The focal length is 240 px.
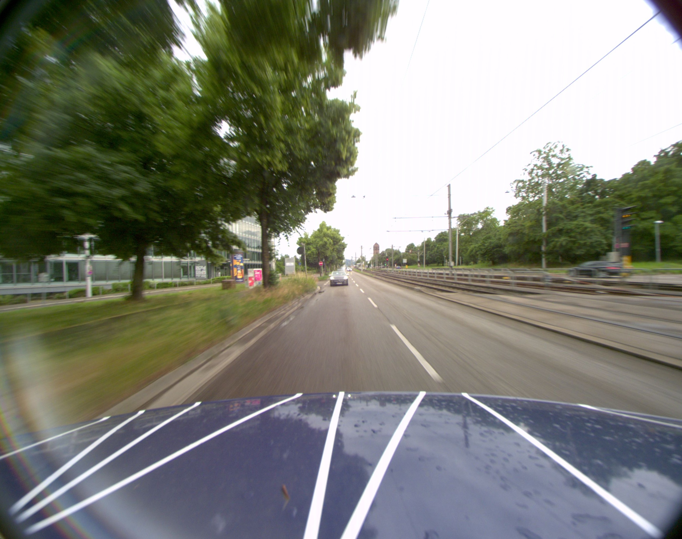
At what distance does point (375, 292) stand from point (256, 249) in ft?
196

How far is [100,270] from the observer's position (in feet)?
122

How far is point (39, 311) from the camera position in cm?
1335

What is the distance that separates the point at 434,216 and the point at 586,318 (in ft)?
80.9

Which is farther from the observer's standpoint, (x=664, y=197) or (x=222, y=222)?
(x=664, y=197)

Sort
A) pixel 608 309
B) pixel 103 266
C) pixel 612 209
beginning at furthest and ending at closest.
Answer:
1. pixel 103 266
2. pixel 612 209
3. pixel 608 309

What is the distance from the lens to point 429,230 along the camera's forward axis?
29353mm

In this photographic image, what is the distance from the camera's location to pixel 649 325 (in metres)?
5.67

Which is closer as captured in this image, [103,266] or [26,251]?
[26,251]

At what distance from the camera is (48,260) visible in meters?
10.7

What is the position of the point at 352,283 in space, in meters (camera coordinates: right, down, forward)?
(1.15, 1.25, 25.75)

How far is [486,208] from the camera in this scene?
6661 cm

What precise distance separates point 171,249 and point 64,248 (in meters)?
4.92

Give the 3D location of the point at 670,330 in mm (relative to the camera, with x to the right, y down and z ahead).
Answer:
(7175, 1279, 5241)

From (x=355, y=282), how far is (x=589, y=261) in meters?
33.9

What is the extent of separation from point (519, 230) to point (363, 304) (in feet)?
101

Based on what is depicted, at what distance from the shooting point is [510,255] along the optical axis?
39.9 metres

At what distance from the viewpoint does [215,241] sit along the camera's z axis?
13863 millimetres

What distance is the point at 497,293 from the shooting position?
1292 cm

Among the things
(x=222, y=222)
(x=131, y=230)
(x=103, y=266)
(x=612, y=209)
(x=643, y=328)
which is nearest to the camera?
(x=643, y=328)

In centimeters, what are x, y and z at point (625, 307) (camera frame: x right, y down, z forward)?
(888, 109, 751)

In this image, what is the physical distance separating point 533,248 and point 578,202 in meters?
7.25

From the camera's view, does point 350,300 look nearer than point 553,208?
Yes
